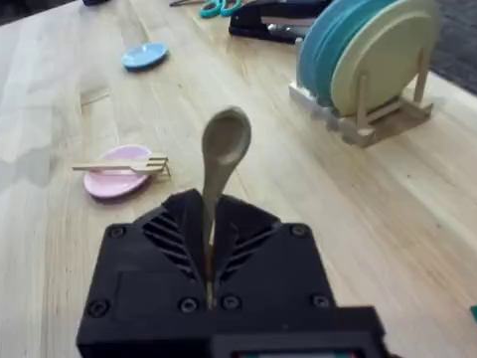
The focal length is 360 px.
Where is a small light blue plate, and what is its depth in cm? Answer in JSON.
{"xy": [145, 57], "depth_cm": 59.5}
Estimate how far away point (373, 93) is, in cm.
33.7
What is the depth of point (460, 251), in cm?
25.5
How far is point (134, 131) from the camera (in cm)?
45.7
